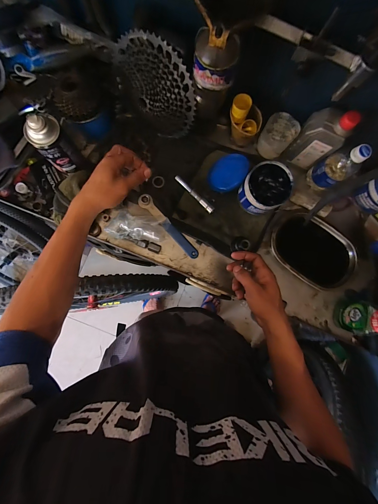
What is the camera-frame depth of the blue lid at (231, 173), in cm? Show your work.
Opposite edges: (208, 173), (248, 173)
True size parallel to the image plane ≈ 9.5 cm
Size in the image = 248 - 208 = 40 px
Focal length ≈ 240 px
Distance = focal length * true size / size in the image = 240 * 9.5 / 40 = 57.0 cm
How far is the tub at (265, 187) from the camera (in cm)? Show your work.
Opposite edges: (238, 189), (291, 189)
True size parallel to the image plane ≈ 12.6 cm
Size in the image = 291 - 238 = 53 px
Distance = focal length * true size / size in the image = 240 * 12.6 / 53 = 57.1 cm
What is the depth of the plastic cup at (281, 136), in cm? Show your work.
Opposite edges: (292, 116), (259, 154)
True size parallel to the image plane ≈ 12.0 cm
Size in the image = sqrt((292 - 259)^2 + (154 - 116)^2) = 50 px
Distance = focal length * true size / size in the image = 240 * 12.0 / 50 = 57.6 cm
